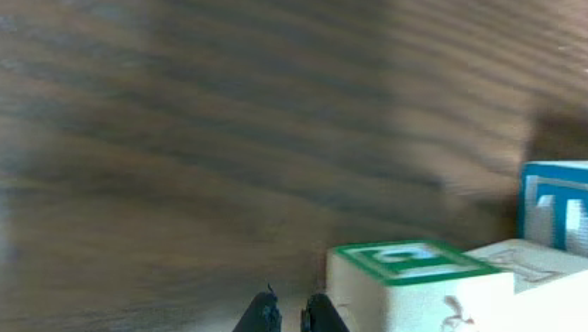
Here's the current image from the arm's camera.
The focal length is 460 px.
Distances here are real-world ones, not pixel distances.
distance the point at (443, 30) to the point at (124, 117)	84 mm.
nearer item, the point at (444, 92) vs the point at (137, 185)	The point at (137, 185).
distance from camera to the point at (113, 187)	97 mm.
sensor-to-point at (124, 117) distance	97 mm.
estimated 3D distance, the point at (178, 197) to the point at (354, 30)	58 mm.
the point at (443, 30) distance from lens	122 mm.
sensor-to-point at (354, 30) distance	113 mm.
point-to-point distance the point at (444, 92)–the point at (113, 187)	87 mm.
